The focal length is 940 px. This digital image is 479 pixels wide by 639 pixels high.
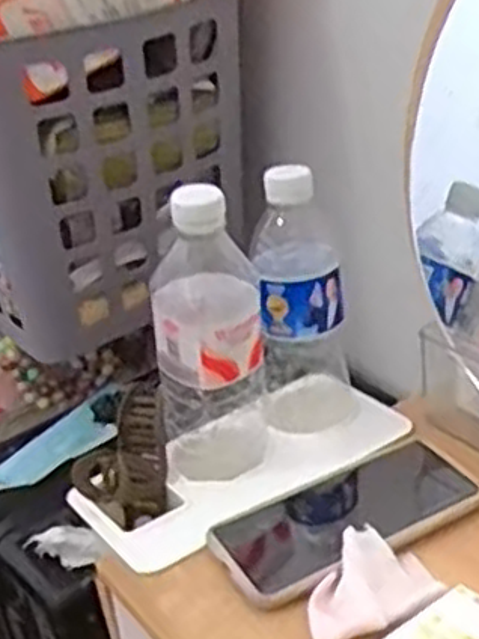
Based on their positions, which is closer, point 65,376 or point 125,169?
point 125,169

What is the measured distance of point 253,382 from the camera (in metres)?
0.642

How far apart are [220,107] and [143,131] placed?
89mm

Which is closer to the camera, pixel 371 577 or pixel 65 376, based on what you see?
pixel 371 577

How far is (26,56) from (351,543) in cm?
44.4

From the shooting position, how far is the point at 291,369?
0.682 metres

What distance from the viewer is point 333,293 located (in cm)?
65.0

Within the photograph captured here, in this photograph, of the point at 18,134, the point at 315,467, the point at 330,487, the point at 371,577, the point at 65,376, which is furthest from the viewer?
the point at 65,376

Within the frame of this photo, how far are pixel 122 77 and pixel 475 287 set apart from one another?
13.25 inches

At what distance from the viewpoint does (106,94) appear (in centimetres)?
79.6

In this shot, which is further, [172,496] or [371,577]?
[172,496]

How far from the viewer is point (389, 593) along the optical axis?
0.525 meters

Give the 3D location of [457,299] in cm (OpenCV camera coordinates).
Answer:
(17.1, -1.6, 72.9)

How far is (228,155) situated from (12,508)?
377 mm

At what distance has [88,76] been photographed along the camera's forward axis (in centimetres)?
77.7

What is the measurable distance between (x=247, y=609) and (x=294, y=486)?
10.9cm

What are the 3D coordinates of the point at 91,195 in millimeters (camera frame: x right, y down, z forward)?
(-127, -106, 834)

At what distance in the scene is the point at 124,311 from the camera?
91.9 cm

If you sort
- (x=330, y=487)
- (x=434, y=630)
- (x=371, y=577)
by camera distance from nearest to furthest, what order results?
(x=434, y=630)
(x=371, y=577)
(x=330, y=487)

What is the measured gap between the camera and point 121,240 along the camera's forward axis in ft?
2.867

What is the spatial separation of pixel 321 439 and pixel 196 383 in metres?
0.124

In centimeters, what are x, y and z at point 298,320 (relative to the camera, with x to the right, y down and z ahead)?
(4.1, 0.1, 64.8)

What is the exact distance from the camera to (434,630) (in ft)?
1.544
